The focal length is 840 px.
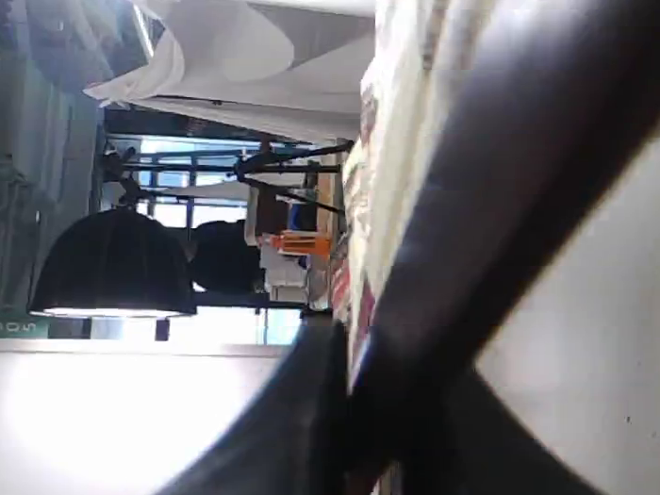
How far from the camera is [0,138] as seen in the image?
180.00 inches

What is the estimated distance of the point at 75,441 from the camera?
3.43 metres

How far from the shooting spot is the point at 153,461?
134.70 inches

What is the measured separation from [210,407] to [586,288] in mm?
3048

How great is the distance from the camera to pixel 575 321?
0.62 m

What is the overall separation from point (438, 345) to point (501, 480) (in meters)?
0.01

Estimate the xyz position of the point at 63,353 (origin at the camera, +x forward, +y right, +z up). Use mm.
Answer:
(3557, -1087, -429)

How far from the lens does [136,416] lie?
348.0 centimetres

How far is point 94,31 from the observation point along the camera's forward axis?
16.255 feet

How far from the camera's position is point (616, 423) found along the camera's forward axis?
539 millimetres

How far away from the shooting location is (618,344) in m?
0.55

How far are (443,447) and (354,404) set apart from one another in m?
0.02

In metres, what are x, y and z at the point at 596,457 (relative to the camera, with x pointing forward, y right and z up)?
(0.565, 0.178, -0.140)

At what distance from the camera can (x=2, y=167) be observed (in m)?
4.60

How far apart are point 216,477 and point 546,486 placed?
2.9 cm

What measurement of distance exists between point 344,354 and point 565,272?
57.0cm

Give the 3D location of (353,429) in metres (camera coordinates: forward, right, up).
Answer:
(0.086, 0.002, -0.018)
